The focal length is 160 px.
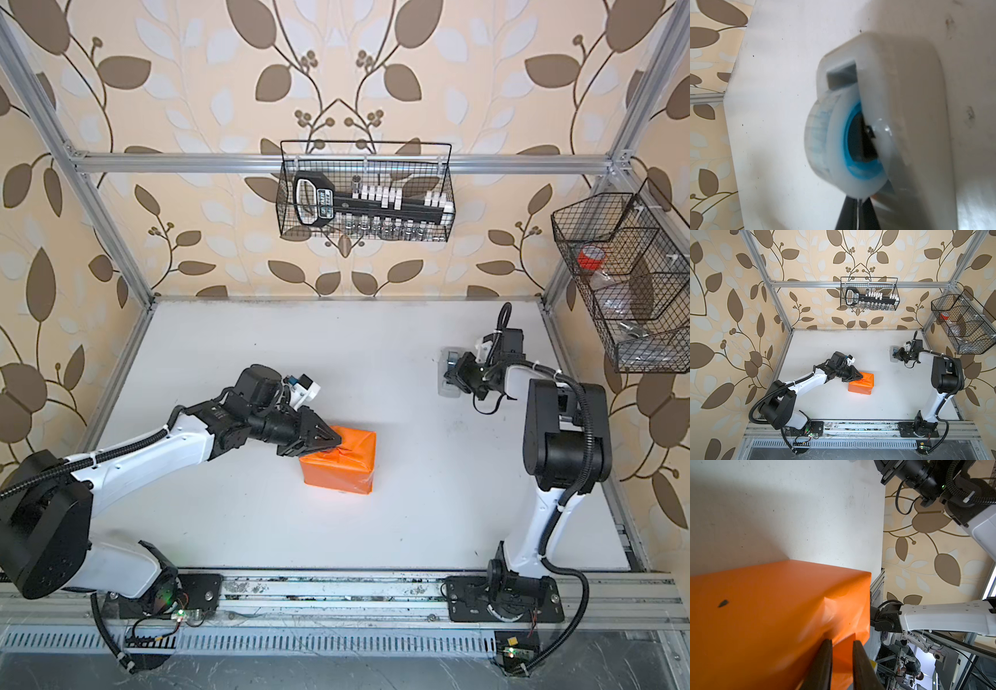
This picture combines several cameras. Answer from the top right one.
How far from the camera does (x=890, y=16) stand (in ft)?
0.346

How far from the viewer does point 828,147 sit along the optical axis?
64 mm

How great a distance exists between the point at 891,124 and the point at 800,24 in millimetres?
184

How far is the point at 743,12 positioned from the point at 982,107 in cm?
46.1

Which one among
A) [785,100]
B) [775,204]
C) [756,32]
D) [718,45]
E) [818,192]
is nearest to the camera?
[818,192]

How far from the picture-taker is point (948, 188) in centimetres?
8.6

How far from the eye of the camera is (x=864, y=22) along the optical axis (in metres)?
0.123

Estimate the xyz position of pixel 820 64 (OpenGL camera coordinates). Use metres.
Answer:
(-0.012, 0.027, -0.090)

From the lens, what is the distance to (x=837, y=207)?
7.11 inches

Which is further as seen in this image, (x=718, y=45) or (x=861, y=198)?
(x=718, y=45)

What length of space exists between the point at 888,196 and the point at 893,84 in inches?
2.42

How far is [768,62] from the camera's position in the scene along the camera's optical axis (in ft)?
0.950

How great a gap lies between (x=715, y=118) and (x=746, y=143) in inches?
16.17

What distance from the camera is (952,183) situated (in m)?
0.088

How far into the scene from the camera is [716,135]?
0.774 m

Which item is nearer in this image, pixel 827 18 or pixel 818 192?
pixel 827 18

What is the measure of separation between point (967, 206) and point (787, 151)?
0.245 m

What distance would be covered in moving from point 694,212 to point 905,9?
0.942 m

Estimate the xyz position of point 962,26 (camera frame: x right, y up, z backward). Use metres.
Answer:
(0.062, 0.043, -0.076)

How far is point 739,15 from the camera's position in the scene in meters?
0.374

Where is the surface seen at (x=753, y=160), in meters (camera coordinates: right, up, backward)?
(-0.232, -0.110, -0.454)

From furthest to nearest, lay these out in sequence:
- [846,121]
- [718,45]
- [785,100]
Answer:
[718,45], [785,100], [846,121]

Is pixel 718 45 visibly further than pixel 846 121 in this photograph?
Yes
